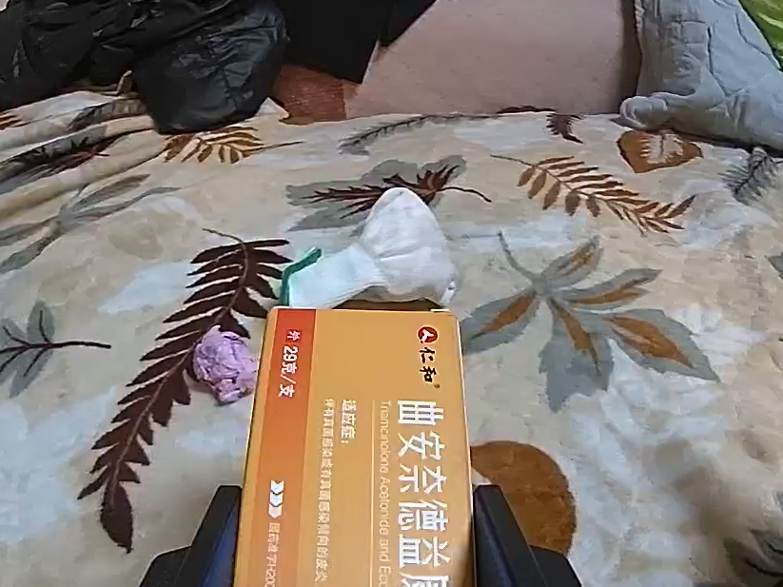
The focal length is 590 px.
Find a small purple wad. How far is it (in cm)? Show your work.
Pixel: (226, 366)
Opposite edges: (218, 402), (231, 332)
Span in pixels = √((231 − 218)² + (402 − 332)²) = 71 px
Real span ≈ 3.2 cm
Distance = focal length × real span ÷ span in pixels = 590 × 3.2 ÷ 71 = 26.6 cm
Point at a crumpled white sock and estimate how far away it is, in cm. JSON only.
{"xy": [393, 264], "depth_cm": 29.5}
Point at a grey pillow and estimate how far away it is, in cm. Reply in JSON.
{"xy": [707, 49], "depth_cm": 53.7}
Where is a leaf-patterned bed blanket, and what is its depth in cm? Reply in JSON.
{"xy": [650, 401], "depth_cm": 25.5}
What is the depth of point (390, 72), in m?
0.63
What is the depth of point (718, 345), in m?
0.29
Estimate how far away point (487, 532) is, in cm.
10.3
